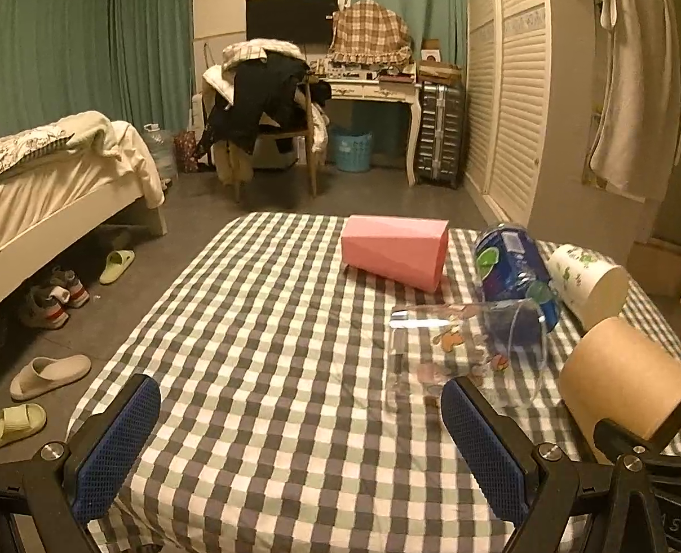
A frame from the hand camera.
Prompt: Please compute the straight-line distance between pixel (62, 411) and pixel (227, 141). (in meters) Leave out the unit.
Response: 1.60

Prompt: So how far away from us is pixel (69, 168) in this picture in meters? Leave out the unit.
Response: 0.90

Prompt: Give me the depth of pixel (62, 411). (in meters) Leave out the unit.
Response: 0.66

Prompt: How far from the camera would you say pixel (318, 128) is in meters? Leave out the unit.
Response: 1.81

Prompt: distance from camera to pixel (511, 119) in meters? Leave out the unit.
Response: 1.50

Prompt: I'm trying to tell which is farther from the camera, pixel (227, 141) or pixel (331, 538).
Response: pixel (227, 141)

